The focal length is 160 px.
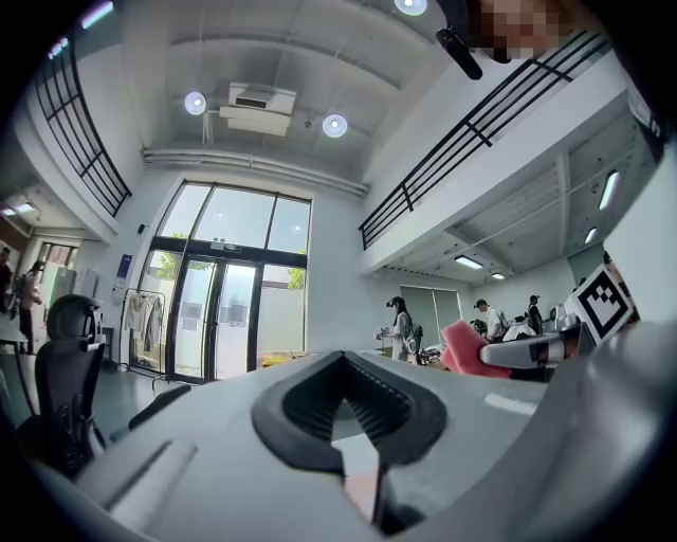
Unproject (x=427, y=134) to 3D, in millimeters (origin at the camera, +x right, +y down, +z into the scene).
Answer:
(1550, -2494, 2116)

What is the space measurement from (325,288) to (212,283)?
2.152m

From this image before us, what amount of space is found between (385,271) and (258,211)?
331.2 cm

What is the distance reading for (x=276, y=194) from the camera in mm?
3588

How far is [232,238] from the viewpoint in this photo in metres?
2.887

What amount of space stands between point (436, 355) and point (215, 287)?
517.7cm

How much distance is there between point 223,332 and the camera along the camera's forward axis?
2.331 m

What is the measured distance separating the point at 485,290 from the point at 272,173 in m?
7.616

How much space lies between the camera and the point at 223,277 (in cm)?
261.7

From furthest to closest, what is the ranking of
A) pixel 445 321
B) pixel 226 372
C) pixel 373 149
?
pixel 445 321 → pixel 373 149 → pixel 226 372

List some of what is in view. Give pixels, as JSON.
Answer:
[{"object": "cloth", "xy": [465, 346]}]

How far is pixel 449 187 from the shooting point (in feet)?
5.525

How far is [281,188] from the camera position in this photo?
3.525 meters

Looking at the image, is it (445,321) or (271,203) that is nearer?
(271,203)

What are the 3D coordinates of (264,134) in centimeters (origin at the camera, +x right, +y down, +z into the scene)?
(-194.7, -358.5, 311.8)

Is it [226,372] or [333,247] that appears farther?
[333,247]

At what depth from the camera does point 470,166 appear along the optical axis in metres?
1.402

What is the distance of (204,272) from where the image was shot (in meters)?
2.491
